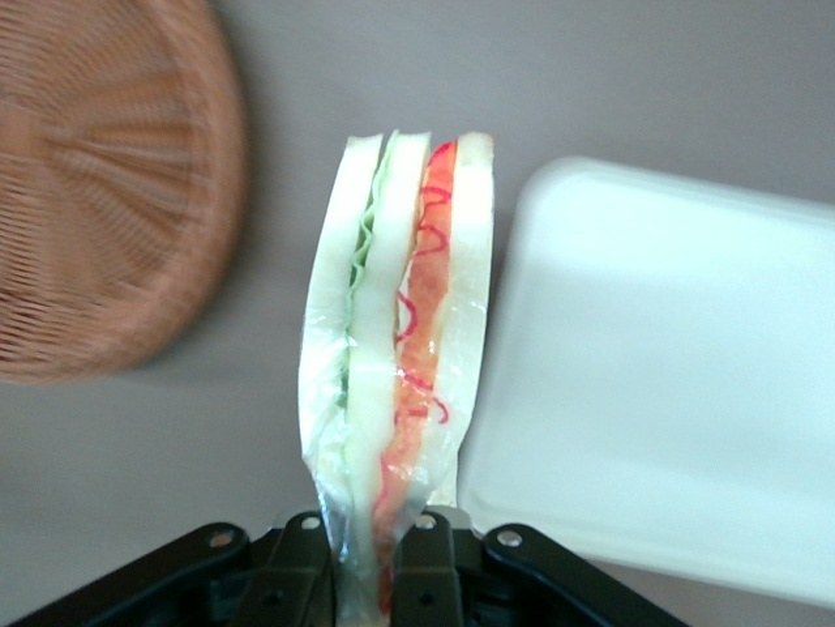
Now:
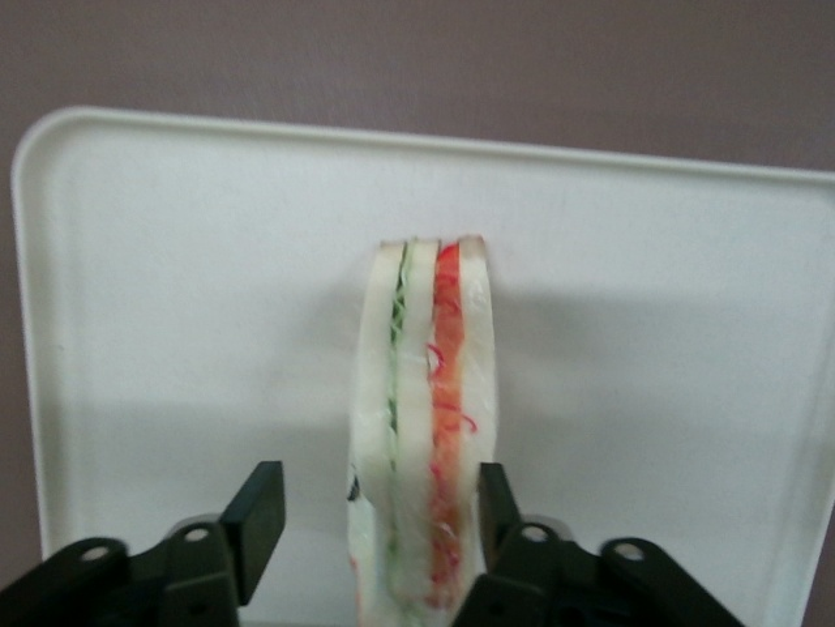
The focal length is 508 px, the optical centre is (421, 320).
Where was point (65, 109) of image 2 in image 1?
[575, 157]
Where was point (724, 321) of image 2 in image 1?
out of view
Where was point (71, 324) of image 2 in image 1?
[531, 305]
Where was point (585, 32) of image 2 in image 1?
out of view
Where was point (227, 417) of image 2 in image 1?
[620, 383]
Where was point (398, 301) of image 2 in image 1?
moved
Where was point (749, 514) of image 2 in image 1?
out of view
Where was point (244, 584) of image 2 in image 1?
on the gripper
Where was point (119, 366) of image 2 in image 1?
[555, 338]
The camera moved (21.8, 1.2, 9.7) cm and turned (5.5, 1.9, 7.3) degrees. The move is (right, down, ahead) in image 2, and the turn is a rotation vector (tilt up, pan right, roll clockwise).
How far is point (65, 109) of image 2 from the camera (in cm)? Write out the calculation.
Match in image 1: (575, 157)
Lens distortion: small
Without the rotation = (575, 157) rotated by (-5.5, -1.9, -7.3) degrees = (535, 194)
Disparity in x = 535 - 65 = 470 px
Pixels from centre = 535 - 421 = 114 px
Depth = (focal length · move right - pixels from centre · move ahead) / disparity = (508 · 21.8 - 114 · 9.7) / 470 = (11074.4 - 1105.8) / 470 = 9968.6 / 470 = 21.2 cm
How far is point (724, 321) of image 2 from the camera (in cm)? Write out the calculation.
Match in image 1: out of view, so can't triangulate
Depth ≈ 22.9 cm
